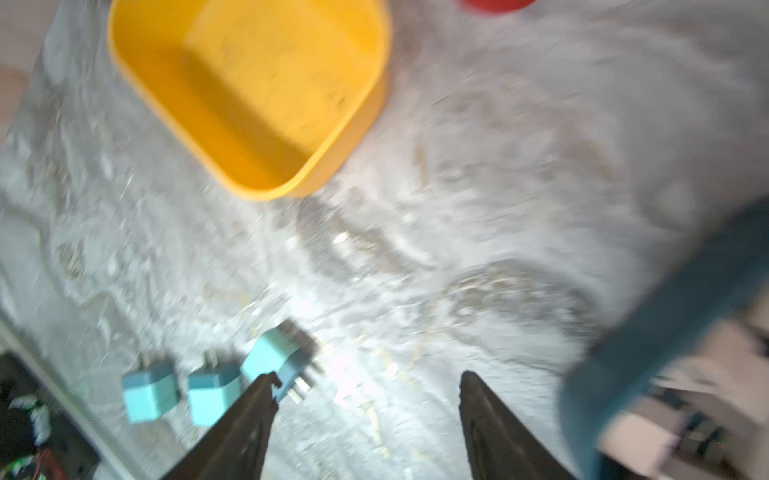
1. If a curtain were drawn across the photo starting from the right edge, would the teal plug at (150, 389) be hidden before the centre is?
no
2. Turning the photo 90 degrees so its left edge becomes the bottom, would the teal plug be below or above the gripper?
below
